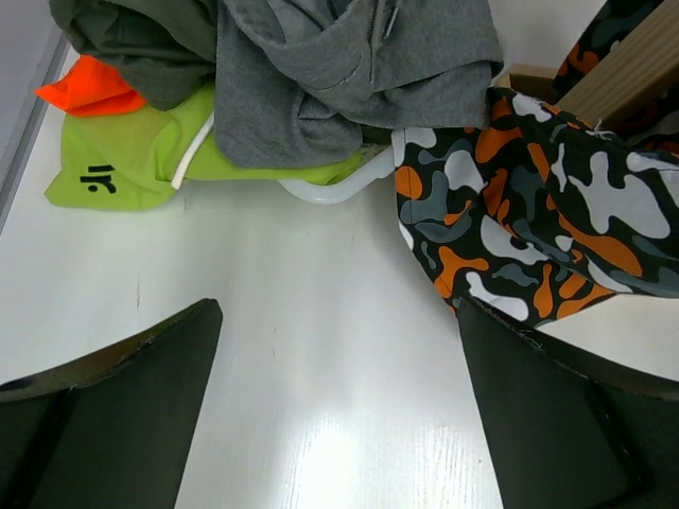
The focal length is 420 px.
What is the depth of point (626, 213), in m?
0.19
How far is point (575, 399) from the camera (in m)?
0.07
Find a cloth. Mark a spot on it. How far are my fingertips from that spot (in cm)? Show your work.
Where the fingertips would meet: pixel (336, 299), depth ~ 14.9 cm
Cloth: pixel (335, 63), depth ~ 23.4 cm
Ahead = object depth - fingertip depth = 23.4 - 14.9 = 8.5 cm
Right of the fingertips ~ -0.2 cm
Down from the fingertips ~ -12.3 cm
Total distance = sqrt(ahead**2 + right**2 + down**2) = sqrt(8.5**2 + (-0.2)**2 + (-12.3)**2) = 15.0 cm
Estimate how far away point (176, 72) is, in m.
0.27
